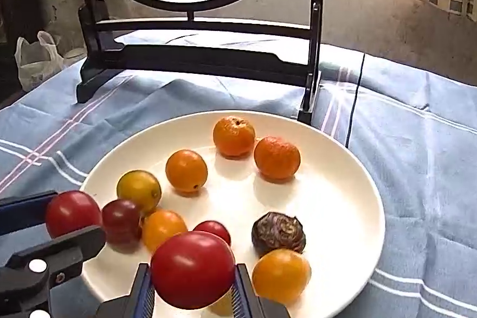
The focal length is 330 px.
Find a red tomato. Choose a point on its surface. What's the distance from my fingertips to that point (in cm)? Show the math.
Where the fingertips would meet: at (195, 281), depth ≈ 12.9 cm
Red tomato: at (192, 266), depth ≈ 10.8 cm
Forward = object depth - fingertip depth = 10.8 - 12.9 = -2.1 cm
Right of the fingertips ≈ -0.1 cm
Down from the fingertips ≈ -1.1 cm
Total distance = √(forward² + right² + down²) = √((-2.1)² + (-0.1)² + (-1.1)²) = 2.4 cm
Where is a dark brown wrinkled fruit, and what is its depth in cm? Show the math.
Pixel: (276, 230)
Opposite edges: (251, 235), (303, 230)
Span in the image = √((303 - 251)² + (235 - 230)²) = 52 px
Actual span ≈ 4.0 cm
Distance = focal length · actual span / span in the image = 330 · 4.0 / 52 = 25.4 cm
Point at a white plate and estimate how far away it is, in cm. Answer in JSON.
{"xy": [333, 195], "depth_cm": 28.2}
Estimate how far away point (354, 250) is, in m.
0.226
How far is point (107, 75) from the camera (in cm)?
53.3
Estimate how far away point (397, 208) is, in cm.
27.6
